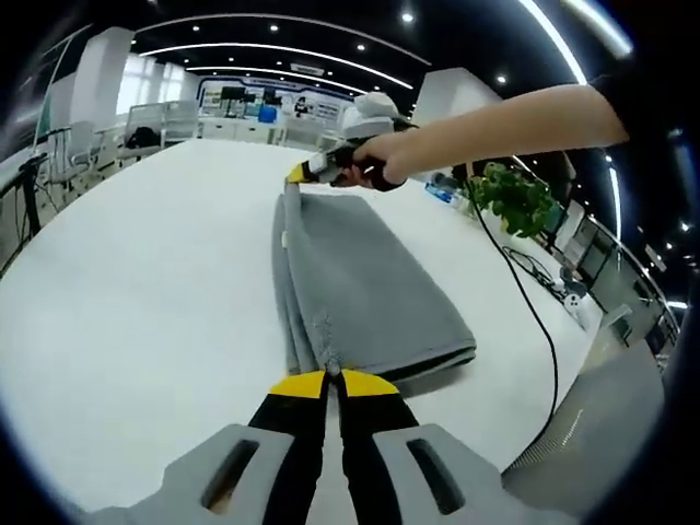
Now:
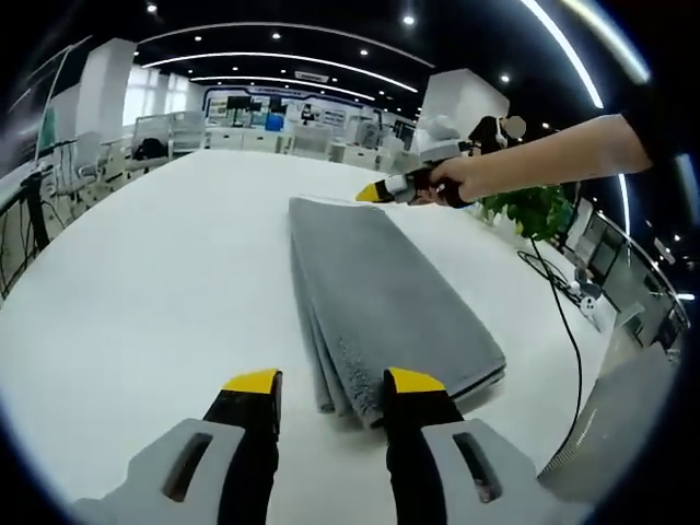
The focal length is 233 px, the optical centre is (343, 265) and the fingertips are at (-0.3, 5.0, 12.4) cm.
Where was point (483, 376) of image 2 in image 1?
[450, 352]
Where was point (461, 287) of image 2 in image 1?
[438, 275]
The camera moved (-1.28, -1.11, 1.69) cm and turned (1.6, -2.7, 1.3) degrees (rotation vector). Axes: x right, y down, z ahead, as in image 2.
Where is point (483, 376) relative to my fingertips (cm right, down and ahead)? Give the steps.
Same point in image 1: (450, 352)
Lens distortion: too large to triangulate
Estimated depth ≈ 14.1 cm
Right of the camera ≈ 11.0 cm
Down from the camera ≈ 8.6 cm
Offset = (right, down, depth) - fingertips = (11.0, 8.6, 14.1) - (-0.3, 5.0, 12.4) = (11.3, 3.6, 1.7) cm
If I closed now, would that point be between the fingertips? no
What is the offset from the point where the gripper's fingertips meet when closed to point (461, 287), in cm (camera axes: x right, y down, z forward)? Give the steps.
Same point in image 1: (438, 275)
Lens distortion: too large to triangulate
Estimated depth ≈ 31.4 cm
Right of the camera ≈ 17.6 cm
Down from the camera ≈ 3.2 cm
Offset = (right, down, depth) - fingertips = (17.6, 3.2, 31.4) - (-0.3, 5.0, 12.4) = (17.9, -1.8, 19.0) cm
If I closed now, would that point be between the fingertips? no
